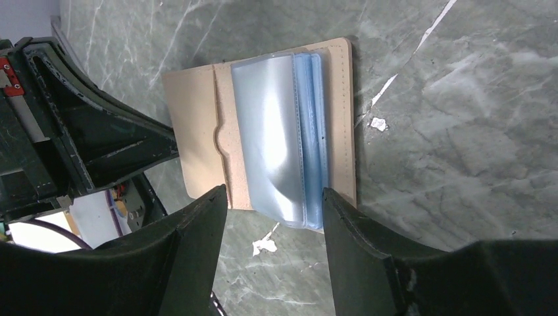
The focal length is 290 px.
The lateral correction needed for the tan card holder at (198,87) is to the left.
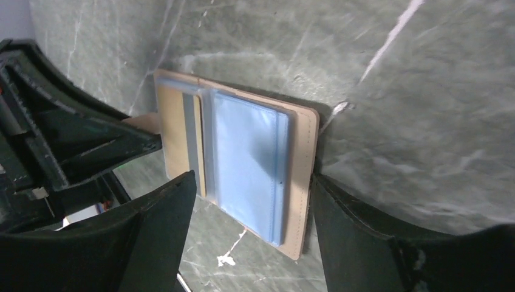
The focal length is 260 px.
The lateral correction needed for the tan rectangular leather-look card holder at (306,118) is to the right.
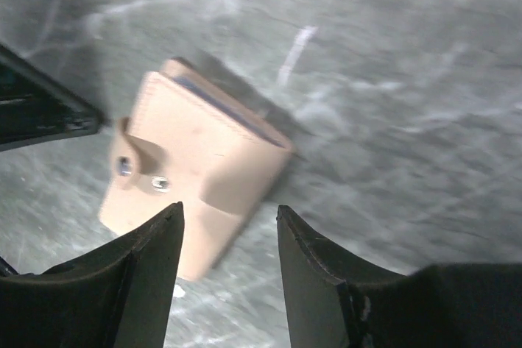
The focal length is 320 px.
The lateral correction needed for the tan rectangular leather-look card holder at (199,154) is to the left.
